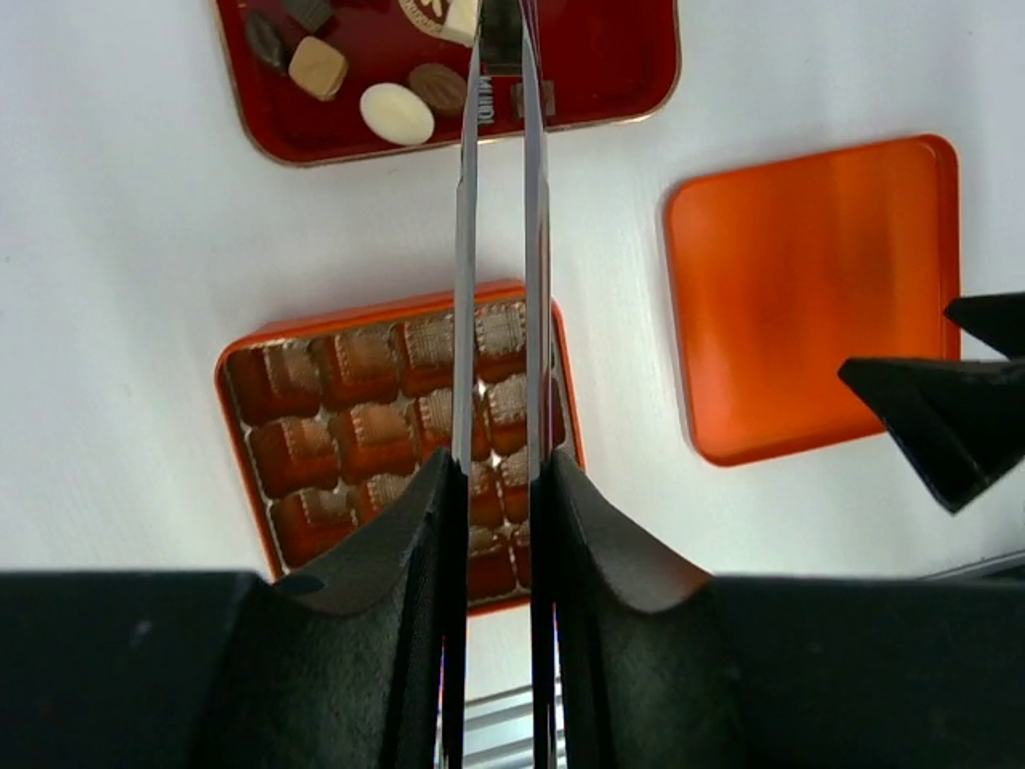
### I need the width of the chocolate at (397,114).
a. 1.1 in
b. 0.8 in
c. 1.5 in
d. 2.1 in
c

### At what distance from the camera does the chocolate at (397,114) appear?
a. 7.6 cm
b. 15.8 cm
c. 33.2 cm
c

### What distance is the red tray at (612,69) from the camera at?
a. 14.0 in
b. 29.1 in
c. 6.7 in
a

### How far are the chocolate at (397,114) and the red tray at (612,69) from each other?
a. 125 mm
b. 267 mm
a

